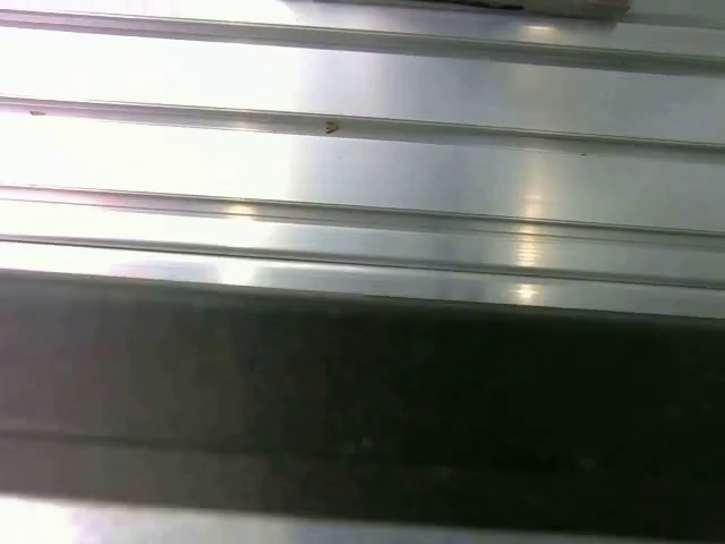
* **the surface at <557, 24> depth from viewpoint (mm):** 201
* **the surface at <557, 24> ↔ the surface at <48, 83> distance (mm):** 232
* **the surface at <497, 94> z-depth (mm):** 201
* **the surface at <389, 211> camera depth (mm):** 201
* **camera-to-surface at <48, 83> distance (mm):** 201
